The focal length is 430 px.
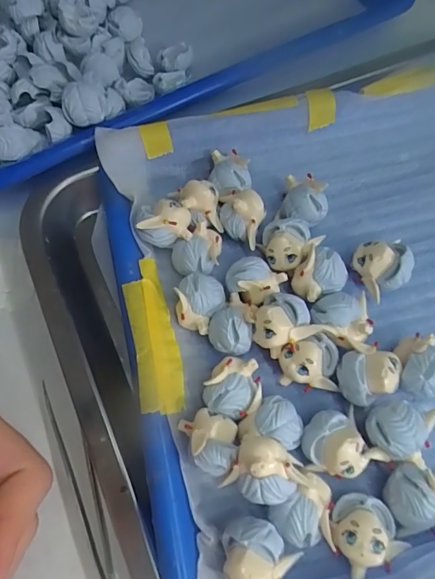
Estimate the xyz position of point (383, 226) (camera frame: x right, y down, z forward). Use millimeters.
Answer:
(93, -35, 240)

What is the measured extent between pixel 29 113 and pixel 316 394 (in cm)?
22.4

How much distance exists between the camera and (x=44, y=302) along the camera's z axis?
21.0 centimetres

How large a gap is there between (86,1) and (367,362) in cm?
28.7

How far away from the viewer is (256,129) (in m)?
0.247

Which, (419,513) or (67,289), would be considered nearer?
(419,513)

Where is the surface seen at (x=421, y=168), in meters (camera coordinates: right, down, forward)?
(0.121, -0.072, 0.253)

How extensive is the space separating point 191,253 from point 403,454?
133 millimetres

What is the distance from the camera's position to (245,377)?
0.643 ft

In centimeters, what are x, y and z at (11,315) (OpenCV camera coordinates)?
(-11.1, 1.4, 23.0)

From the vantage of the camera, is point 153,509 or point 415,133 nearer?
point 153,509

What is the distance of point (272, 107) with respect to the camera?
0.812 ft

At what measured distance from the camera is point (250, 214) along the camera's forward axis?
22.2 cm

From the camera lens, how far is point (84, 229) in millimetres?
248

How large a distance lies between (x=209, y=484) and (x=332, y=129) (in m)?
0.207

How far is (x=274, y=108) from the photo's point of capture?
248mm

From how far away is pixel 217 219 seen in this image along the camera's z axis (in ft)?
0.771

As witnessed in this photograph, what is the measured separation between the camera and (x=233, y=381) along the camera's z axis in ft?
0.630

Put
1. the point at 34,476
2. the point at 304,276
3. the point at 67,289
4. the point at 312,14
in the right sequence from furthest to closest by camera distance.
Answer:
the point at 312,14 > the point at 67,289 > the point at 304,276 > the point at 34,476

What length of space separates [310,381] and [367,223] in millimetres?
101

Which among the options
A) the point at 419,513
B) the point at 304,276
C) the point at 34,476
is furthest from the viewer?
the point at 304,276

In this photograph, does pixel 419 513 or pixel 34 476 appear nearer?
pixel 34 476
